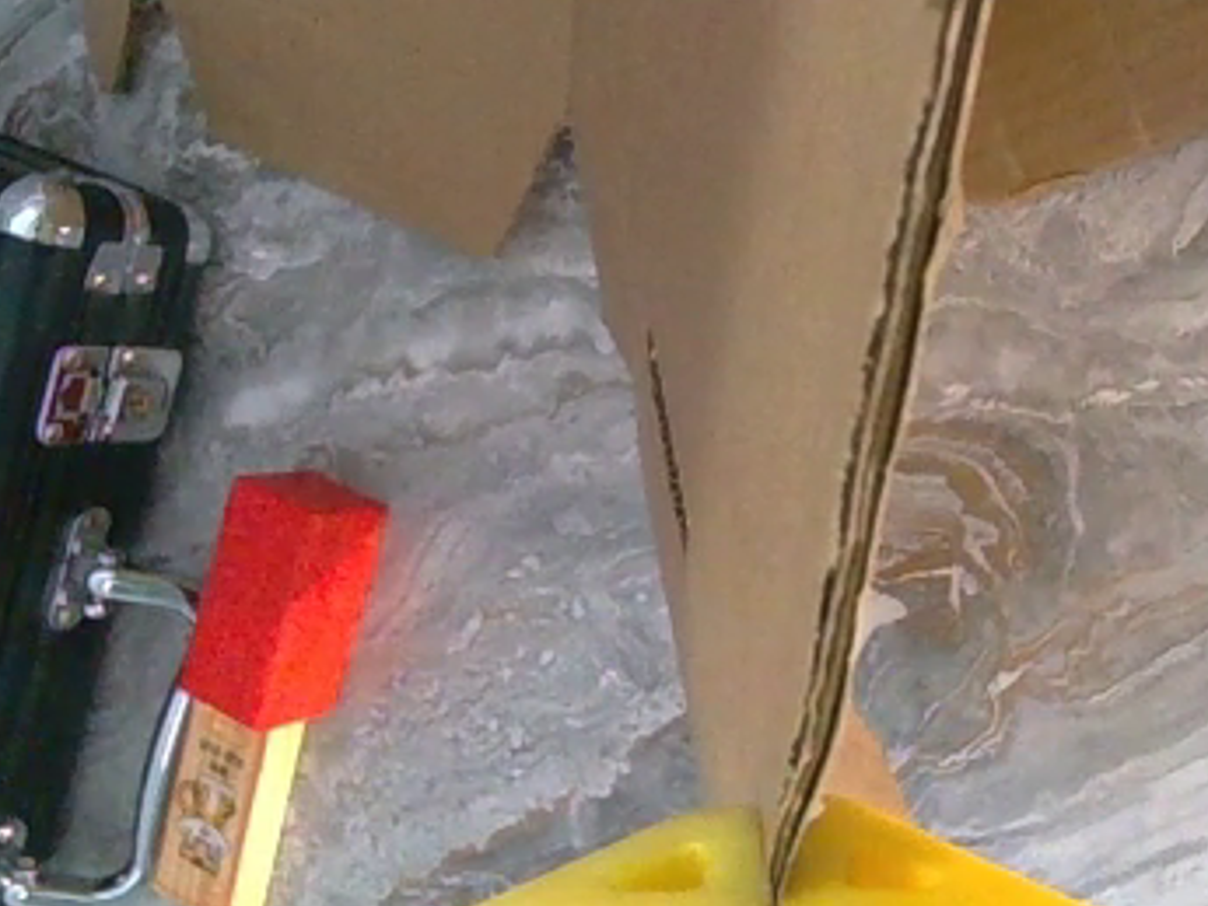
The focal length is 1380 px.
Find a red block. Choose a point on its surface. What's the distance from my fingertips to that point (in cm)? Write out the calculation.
Where the fingertips would meet: pixel (764, 885), depth ≈ 9.3 cm
Red block: pixel (295, 557), depth ≈ 34.3 cm
Forward = object depth - fingertip depth = 34.3 - 9.3 = 25.0 cm
Right of the fingertips ≈ -11.4 cm
Down from the fingertips ≈ 1.2 cm
Distance = sqrt(forward^2 + right^2 + down^2) = sqrt(25.0^2 + (-11.4)^2 + 1.2^2) = 27.5 cm
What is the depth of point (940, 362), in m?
0.309
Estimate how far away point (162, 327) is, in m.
0.375
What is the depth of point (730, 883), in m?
0.077
